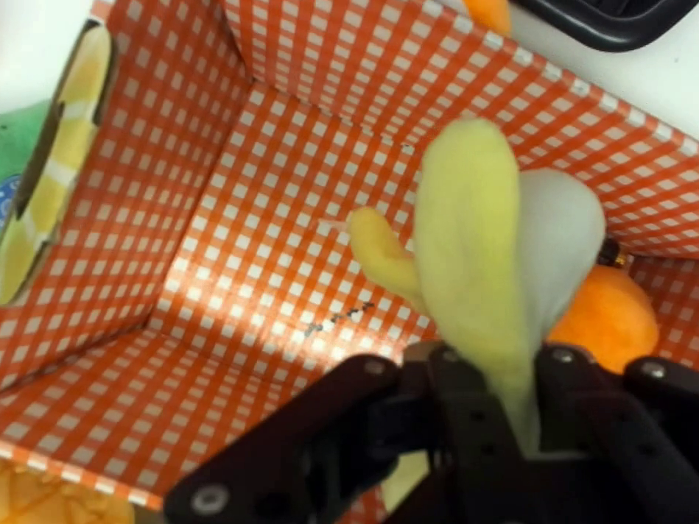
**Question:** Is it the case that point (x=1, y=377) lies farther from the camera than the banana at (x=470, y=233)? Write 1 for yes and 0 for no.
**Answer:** 1

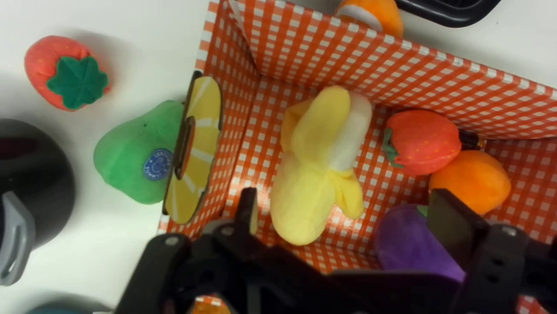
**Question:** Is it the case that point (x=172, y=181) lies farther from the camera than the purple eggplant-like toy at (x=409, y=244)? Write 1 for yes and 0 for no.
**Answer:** 0

